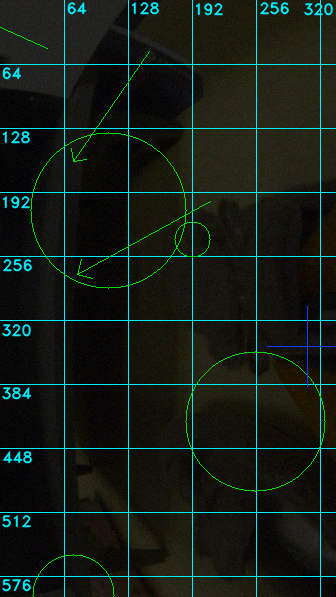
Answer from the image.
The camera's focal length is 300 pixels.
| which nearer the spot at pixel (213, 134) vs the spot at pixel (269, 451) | spot at pixel (269, 451) |
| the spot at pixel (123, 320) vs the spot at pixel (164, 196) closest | spot at pixel (164, 196) |
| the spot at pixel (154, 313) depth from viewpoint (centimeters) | 29.1 |
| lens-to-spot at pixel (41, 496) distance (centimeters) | 25.6 |
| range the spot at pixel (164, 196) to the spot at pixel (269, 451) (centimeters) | 25.1 |
